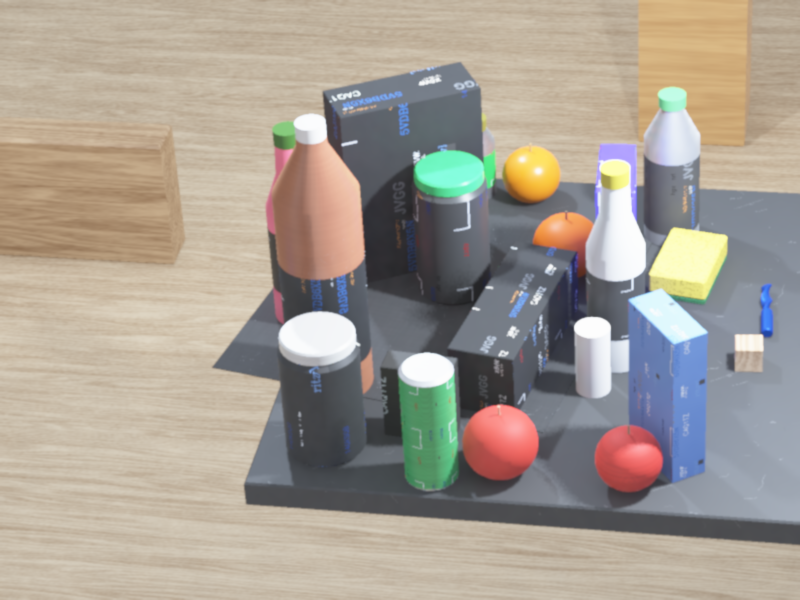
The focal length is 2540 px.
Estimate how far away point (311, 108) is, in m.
4.566
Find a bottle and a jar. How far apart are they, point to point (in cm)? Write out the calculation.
Bottle: pixel (671, 169), depth ≈ 278.2 cm
Jar: pixel (451, 227), depth ≈ 270.3 cm
Gap across the image ≈ 25.1 cm
Depth gap = 278.2 − 270.3 = 7.9 cm
Distance = √(gap across the image² + depth gap²) = √(25.1² + 7.9²) = 26.3 cm
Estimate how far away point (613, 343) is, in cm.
262.8
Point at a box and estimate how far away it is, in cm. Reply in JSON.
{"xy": [515, 326], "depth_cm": 259.7}
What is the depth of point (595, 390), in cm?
260.9
